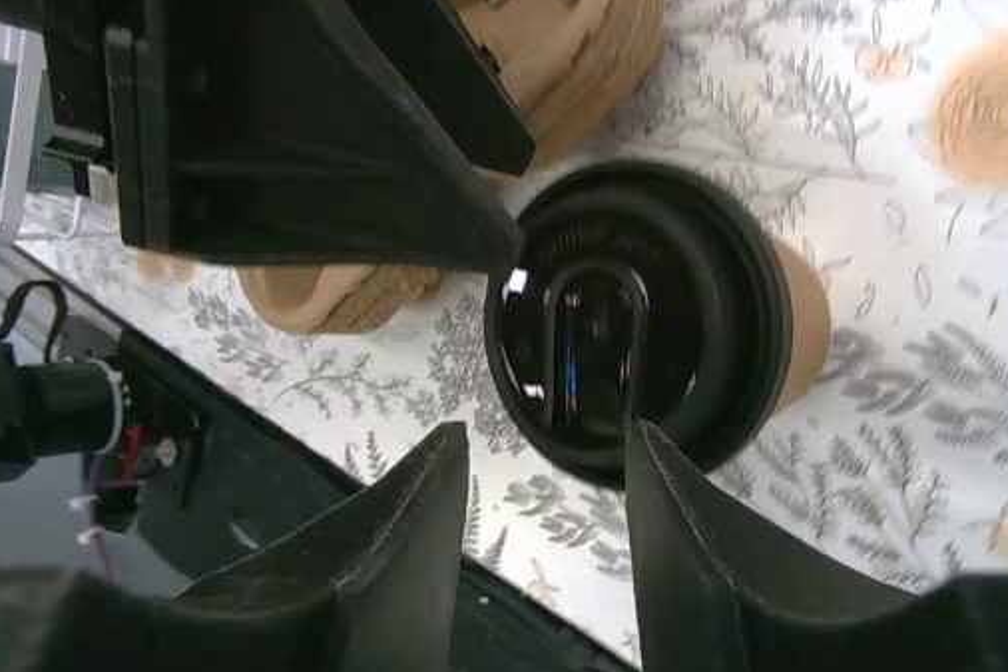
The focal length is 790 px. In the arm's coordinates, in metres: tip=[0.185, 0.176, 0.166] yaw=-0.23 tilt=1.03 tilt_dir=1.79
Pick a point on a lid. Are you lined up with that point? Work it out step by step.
Lid: at (642, 322)
Where the gripper would land if it went straight down: (795, 402)
Gap right in the image ≈ -0.004 m
Gap up in the image ≈ 0.024 m
Image right, in the arm's axes = (cos(yaw), sin(yaw)) = (cos(-0.23), sin(-0.23)) = (0.974, -0.228)
Image up, in the arm's axes = (-sin(yaw), cos(yaw)) = (0.228, 0.974)
Move = gap right × image right + gap up × image up = -0.004 × (0.974, -0.228) + 0.024 × (0.228, 0.974) = (0.002, 0.024) m
New position = tip + move = (0.185, 0.176) + (0.002, 0.024) = (0.187, 0.200) m
Length of the move = √(0.002² + 0.024²) = 0.024 m
Lined up (within 0.02 m)? 0.024 ≥ 0.02, so no
